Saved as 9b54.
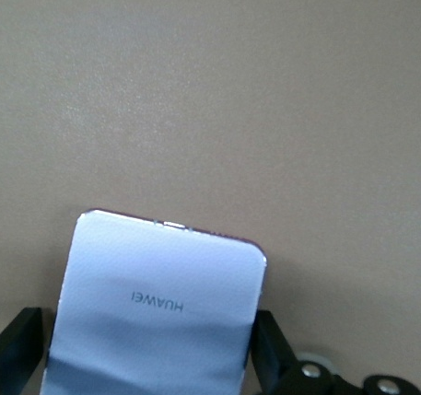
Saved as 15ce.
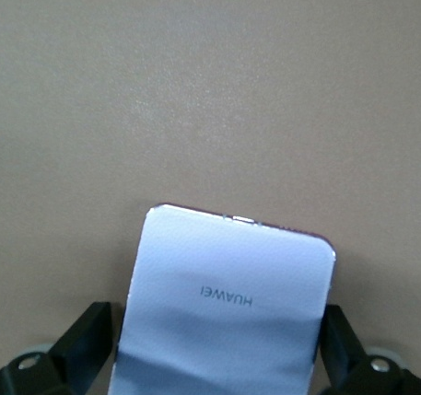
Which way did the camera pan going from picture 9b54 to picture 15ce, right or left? left
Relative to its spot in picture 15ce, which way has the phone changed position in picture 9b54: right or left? left
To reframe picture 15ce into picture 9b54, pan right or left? right
